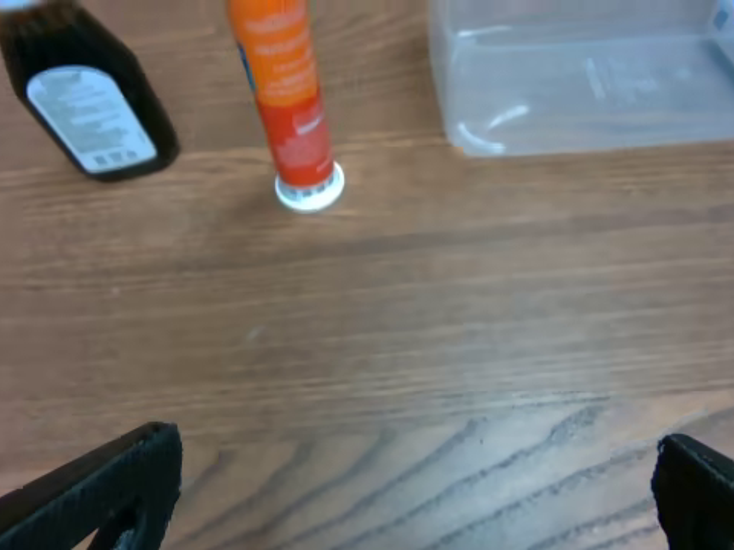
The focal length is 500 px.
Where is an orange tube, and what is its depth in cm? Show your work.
Position in the image: (282, 92)
Endpoints: (257, 109), (320, 93)
Apparent span = √((320 − 257)² + (109 − 93)²) = 65 px
True span ≈ 2.6 cm
Depth = focal length × true span / apparent span = 500 × 2.6 / 65 = 20.0 cm
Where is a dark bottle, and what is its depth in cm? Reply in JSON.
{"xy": [78, 106], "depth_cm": 21.9}
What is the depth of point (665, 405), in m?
0.190
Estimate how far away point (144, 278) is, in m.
0.226
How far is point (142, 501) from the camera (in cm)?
8.3
